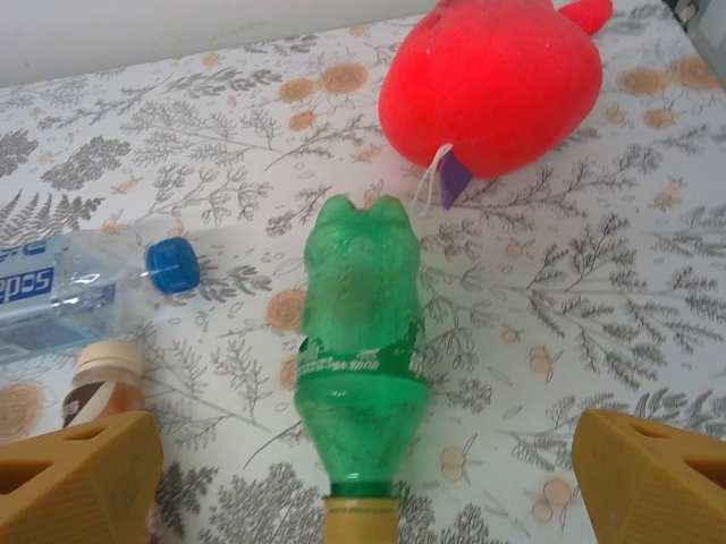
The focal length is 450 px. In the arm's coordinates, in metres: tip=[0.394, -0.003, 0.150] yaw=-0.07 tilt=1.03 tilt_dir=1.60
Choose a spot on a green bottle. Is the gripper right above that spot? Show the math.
Green bottle: pixel (361, 363)
Where the gripper would land: (412, 498)
Offset right in the picture ≈ -0.014 m
Offset up in the picture ≈ 0.044 m
Picture right, in the arm's axes = (cos(yaw), sin(yaw)) = (cos(-0.07), sin(-0.07)) = (0.998, -0.070)
Picture up, in the arm's axes = (-sin(yaw), cos(yaw)) = (0.070, 0.998)
Move = offset right · picture right + offset up · picture up = -0.014 · (0.998, -0.070) + 0.044 · (0.070, 0.998) = (-0.011, 0.045) m
Goal = tip + move = (0.394, -0.003) + (-0.011, 0.045) = (0.383, 0.042) m
Distance to move = √((-0.011)² + 0.045²) = 0.046 m
Lined up (within 0.02 m)? 0.046 ≥ 0.02, so no
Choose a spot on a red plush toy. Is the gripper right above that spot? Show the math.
Red plush toy: pixel (488, 85)
Where the gripper would land: (412, 498)
Offset right in the picture ≈ 0.053 m
Offset up in the picture ≈ 0.172 m
Picture right, in the arm's axes = (cos(yaw), sin(yaw)) = (cos(-0.07), sin(-0.07)) = (0.998, -0.070)
Picture up, in the arm's axes = (-sin(yaw), cos(yaw)) = (0.070, 0.998)
Move = offset right · picture right + offset up · picture up = 0.053 · (0.998, -0.070) + 0.172 · (0.070, 0.998) = (0.065, 0.168) m
Goal = tip + move = (0.394, -0.003) + (0.065, 0.168) = (0.459, 0.165) m
Distance to move = √(0.065² + 0.168²) = 0.180 m
Lined up (within 0.02 m)? 0.180 ≥ 0.02, so no
